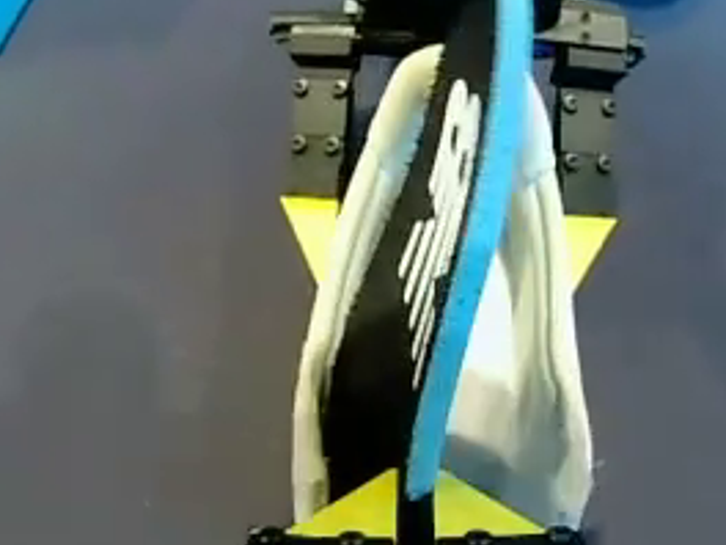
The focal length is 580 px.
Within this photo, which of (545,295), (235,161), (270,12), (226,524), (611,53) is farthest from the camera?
(270,12)

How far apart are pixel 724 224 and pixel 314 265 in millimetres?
204

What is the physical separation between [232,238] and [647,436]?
8.01 inches

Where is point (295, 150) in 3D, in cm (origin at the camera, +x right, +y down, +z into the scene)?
(-2.3, -4.2, 19.5)

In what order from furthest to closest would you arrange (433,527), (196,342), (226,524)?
(196,342) → (226,524) → (433,527)

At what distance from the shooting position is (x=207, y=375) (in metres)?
0.241

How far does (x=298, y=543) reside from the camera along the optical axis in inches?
3.53

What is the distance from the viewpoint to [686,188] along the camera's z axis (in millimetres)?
259

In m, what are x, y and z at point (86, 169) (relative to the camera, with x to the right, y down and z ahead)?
(-0.151, -0.054, 0.287)

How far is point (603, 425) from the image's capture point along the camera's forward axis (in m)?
0.220

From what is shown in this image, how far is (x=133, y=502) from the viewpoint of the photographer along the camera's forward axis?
0.222 meters

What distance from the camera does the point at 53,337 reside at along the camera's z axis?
9.92 inches

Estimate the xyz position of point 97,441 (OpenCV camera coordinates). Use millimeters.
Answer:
(-119, 75, 232)

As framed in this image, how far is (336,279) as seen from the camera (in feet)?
0.499

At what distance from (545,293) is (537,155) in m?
0.037

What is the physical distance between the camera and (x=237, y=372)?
0.790 ft

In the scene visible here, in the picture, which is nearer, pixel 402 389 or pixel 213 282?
pixel 402 389

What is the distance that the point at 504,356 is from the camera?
14.4cm

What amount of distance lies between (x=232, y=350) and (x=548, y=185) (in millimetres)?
154

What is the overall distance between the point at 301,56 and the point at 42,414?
0.196 m

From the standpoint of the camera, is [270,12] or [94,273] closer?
[94,273]

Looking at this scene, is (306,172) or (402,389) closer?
(402,389)

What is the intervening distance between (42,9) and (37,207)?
0.178 m
